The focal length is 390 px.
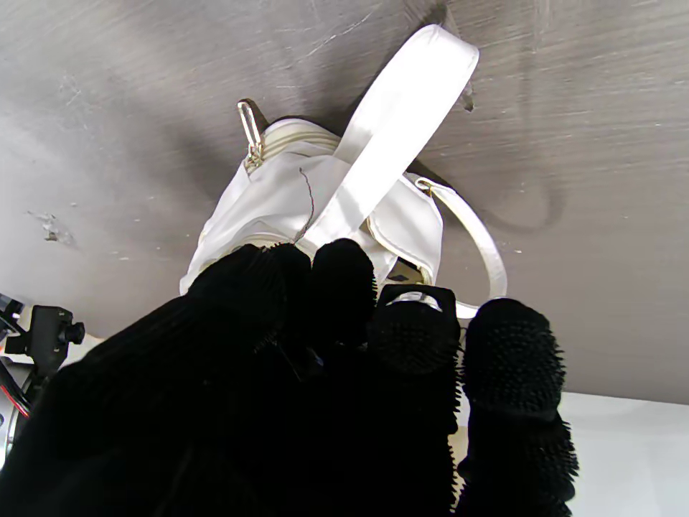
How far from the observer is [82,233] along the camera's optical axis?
0.451 m

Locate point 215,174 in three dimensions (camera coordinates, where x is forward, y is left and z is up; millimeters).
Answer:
(304, 103, 66)

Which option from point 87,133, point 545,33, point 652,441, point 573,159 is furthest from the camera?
point 652,441

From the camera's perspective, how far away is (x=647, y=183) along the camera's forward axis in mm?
236

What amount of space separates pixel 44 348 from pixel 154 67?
214 mm

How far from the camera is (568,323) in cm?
39.8

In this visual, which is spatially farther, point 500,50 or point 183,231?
point 183,231

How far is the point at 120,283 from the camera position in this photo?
58.8cm

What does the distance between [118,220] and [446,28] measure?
0.369 meters

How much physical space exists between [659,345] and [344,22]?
411 mm

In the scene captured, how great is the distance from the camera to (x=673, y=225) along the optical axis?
26.1 centimetres

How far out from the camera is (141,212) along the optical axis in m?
0.380

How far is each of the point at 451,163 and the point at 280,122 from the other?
0.355 feet

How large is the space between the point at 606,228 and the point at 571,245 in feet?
0.084

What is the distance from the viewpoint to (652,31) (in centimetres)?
17.1

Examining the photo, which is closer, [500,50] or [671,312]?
[500,50]

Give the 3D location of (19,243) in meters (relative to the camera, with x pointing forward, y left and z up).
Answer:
(0.528, 0.481, 0.023)

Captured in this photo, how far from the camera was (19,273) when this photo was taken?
2.191ft

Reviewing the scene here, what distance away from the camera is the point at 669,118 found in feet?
0.663

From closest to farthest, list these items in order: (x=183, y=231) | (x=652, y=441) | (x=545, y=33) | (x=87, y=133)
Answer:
1. (x=545, y=33)
2. (x=87, y=133)
3. (x=183, y=231)
4. (x=652, y=441)

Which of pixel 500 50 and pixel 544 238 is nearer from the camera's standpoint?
pixel 500 50

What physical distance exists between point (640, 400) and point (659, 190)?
16.33 inches

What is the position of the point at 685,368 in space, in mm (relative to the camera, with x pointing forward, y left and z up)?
(426, -340, -111)
